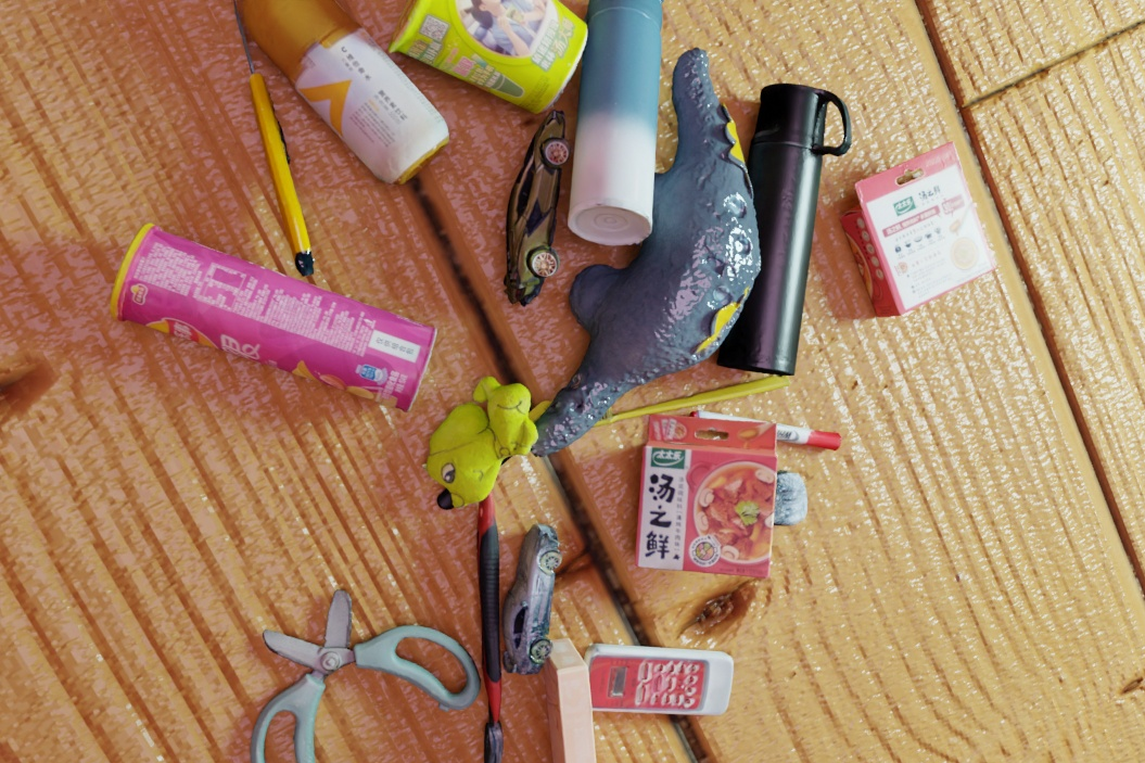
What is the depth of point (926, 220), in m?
0.895
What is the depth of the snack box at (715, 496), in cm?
83.5
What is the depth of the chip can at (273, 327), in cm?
72.8
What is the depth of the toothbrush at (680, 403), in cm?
86.2
